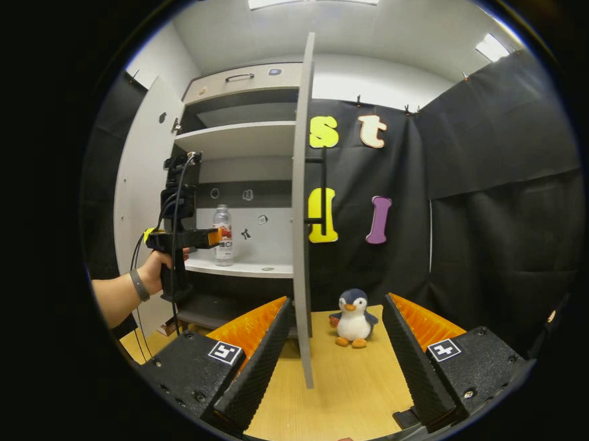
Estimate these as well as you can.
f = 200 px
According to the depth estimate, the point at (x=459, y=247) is 75.1 cm from the camera.
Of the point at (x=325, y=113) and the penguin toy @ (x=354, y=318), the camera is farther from the point at (x=325, y=113).
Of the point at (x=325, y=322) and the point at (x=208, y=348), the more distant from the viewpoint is the point at (x=325, y=322).
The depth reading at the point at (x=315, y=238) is 100.3 cm.
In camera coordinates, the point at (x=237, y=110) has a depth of 61.7 cm.
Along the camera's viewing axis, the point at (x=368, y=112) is 101.2 cm out.
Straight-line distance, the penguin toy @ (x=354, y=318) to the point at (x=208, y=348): 57.8 cm.
